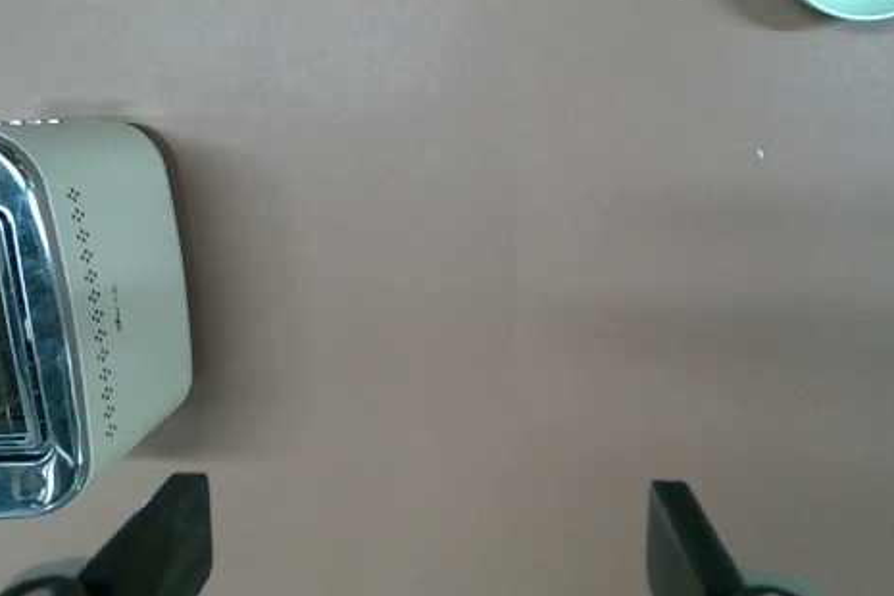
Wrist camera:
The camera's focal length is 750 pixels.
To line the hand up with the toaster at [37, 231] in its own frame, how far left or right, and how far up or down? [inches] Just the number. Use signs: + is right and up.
[-9.8, 1.7]

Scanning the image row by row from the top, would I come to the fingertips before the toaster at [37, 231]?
no

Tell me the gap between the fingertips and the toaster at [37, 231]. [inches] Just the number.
14.8

